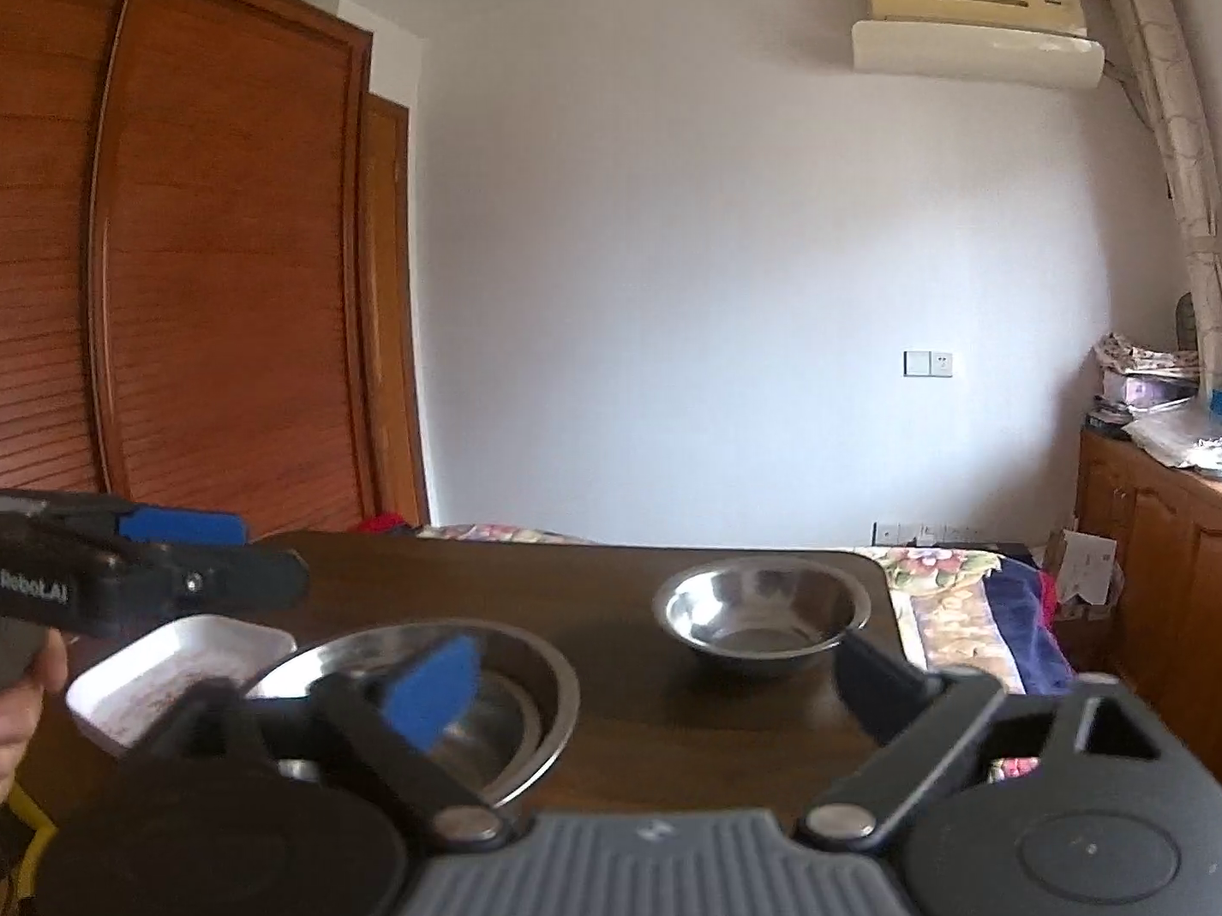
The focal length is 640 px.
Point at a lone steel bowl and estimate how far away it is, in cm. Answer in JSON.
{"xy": [760, 615], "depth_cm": 39.7}
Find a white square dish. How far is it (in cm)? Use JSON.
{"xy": [174, 668], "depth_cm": 32.5}
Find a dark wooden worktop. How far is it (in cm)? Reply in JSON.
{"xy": [499, 586], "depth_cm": 48.4}
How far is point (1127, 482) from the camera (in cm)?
144.5
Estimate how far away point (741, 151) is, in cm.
190.1
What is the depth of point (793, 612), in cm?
38.5
